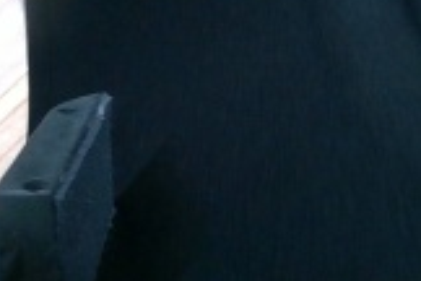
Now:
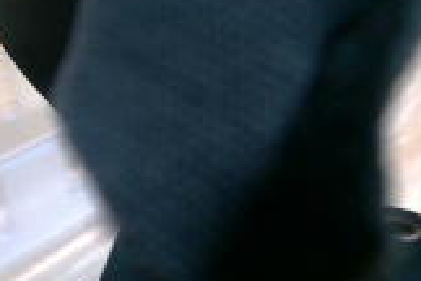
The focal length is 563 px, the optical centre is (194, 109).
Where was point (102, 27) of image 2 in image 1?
moved
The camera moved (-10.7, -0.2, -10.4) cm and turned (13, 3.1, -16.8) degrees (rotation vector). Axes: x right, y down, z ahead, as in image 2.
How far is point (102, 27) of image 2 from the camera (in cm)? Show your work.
In image 1: it moved, so can't triangulate
Depth ≈ 7.1 cm
